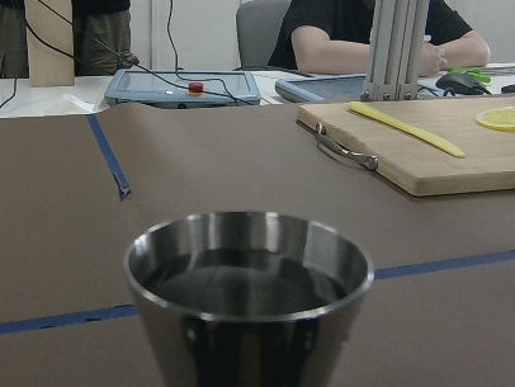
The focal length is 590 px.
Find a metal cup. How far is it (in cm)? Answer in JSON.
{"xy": [256, 273], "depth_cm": 21.8}
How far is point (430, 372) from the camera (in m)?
0.286
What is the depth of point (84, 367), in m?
0.283
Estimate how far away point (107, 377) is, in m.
0.277
